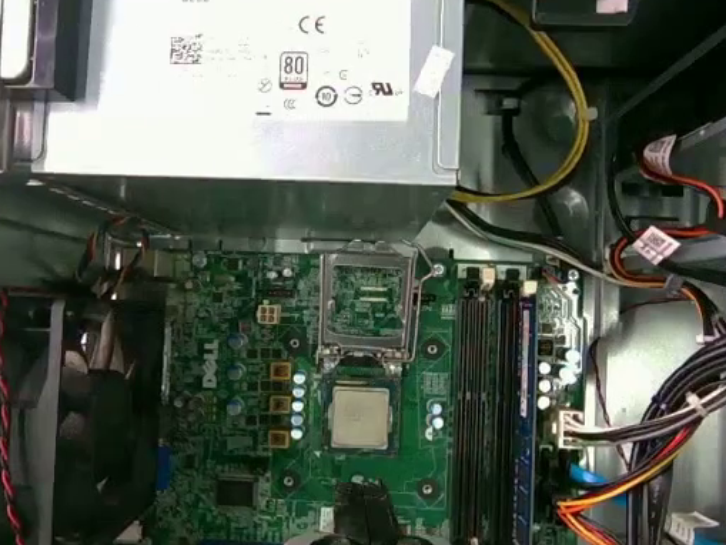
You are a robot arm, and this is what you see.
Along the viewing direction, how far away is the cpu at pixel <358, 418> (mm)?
Approximately 302 millimetres.

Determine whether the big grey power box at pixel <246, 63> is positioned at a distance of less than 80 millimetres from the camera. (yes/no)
No.

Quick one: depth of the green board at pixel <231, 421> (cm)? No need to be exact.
Approximately 31 centimetres.

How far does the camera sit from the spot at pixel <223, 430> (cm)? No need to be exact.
It's 31 centimetres away.

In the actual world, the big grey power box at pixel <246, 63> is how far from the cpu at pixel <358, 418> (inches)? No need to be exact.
About 8 inches apart.

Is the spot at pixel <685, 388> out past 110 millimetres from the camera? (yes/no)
Yes.

